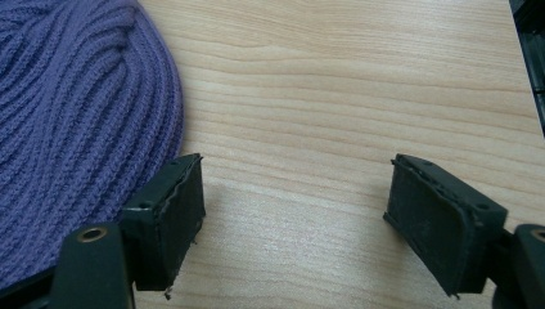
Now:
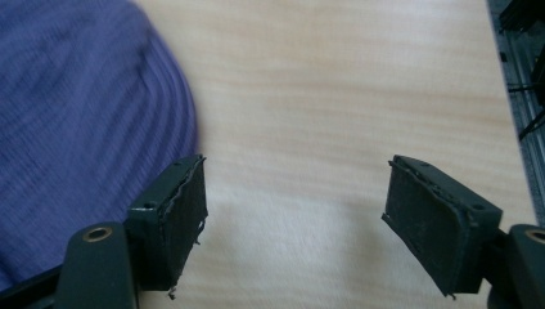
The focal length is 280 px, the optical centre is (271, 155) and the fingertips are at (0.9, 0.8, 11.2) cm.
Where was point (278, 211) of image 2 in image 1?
[271, 208]
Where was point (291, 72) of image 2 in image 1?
[290, 59]
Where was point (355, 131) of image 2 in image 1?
[358, 123]
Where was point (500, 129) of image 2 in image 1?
[522, 123]
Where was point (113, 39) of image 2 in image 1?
[94, 17]
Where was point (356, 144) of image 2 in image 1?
[359, 137]
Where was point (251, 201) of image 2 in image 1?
[240, 197]
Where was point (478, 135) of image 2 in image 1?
[497, 130]
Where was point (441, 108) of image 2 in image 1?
[455, 100]
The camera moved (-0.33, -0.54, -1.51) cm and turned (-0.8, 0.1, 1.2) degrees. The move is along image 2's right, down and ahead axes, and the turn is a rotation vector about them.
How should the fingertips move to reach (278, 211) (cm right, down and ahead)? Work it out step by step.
In image 1: (271, 208)
Lens distortion: small
With the camera's turn undone = (271, 208) rotated by (0.8, -0.1, -1.2) degrees = (272, 204)
Disparity in y = 204 - 211 = -7 px, too small to triangulate
Depth by eye ≈ 12.1 cm
Right of the camera = (x - centre x) * depth / focal length = (278 - 271) * 12.1 / 280 = 0.3 cm
Down from the camera = (y - centre y) * depth / focal length = (211 - 155) * 12.1 / 280 = 2.4 cm
From the fingertips = (right, down, depth) - fingertips = (0.3, 2.4, 12.1) - (0.9, 0.8, 11.2) = (-0.6, 1.6, 0.9) cm
Is that point where the fingertips would close? no
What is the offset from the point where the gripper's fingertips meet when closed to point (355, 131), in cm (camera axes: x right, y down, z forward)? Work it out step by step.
In image 1: (358, 123)
Lens distortion: small
With the camera's turn undone = (358, 123) rotated by (0.8, -0.1, -1.2) degrees = (357, 117)
Disparity in y = 117 - 131 = -14 px
Pixels from centre = 117 - 155 = -38 px
Depth = (focal length * move down - pixels from centre * move ahead) / disparity = (280 * (-0.54) - (-38) * (-1.51)) / (-14) = (-151.2 - 57.38) / (-14) = -208.58 / (-14) = 14.9 cm
Right of the camera = (x - centre x) * depth / focal length = (355 - 271) * 14.9 / 280 = 4.5 cm
Down from the camera = (y - centre y) * depth / focal length = (131 - 155) * 14.9 / 280 = -1.3 cm
From the fingertips = (right, down, depth) - fingertips = (4.5, -1.3, 14.9) - (0.9, 0.8, 11.2) = (3.6, -2.1, 3.7) cm
Is that point where the fingertips would close? no
